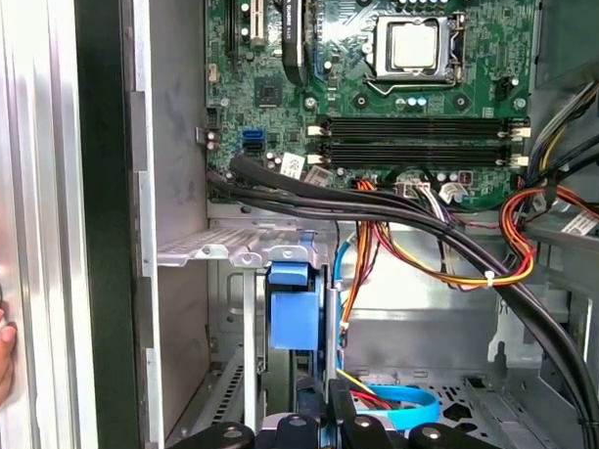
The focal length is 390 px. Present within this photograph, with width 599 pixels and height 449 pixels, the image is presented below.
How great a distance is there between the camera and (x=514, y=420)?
279 mm

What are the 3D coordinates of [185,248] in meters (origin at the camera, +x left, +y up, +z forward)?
(0.059, -0.013, 0.199)

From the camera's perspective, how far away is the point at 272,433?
0.105 meters

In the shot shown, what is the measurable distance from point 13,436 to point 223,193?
0.324 meters

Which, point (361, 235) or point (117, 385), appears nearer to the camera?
point (117, 385)

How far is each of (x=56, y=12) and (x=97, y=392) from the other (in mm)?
323

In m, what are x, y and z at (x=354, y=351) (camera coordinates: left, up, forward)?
(-0.049, -0.112, 0.336)

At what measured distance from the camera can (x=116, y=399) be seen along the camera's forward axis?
16.4cm

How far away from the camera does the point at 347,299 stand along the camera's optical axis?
0.860ft

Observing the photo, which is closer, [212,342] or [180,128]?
[180,128]

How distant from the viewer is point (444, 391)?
1.040 ft

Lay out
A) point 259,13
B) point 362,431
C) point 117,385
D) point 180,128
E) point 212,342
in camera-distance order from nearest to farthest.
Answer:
point 362,431 → point 117,385 → point 180,128 → point 259,13 → point 212,342

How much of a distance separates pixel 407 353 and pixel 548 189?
172 mm

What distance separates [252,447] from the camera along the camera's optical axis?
9.8cm

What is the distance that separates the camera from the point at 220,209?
0.323 meters

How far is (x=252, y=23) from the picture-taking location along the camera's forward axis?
0.287m

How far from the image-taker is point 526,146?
11.89 inches

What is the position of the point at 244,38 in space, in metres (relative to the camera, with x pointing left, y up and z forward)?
(0.042, 0.142, 0.298)

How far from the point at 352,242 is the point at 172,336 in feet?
0.438

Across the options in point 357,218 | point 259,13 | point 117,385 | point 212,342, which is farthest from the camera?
point 212,342

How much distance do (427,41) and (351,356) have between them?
10.31 inches

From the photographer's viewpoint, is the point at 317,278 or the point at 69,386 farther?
the point at 69,386

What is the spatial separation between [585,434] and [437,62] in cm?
25.3
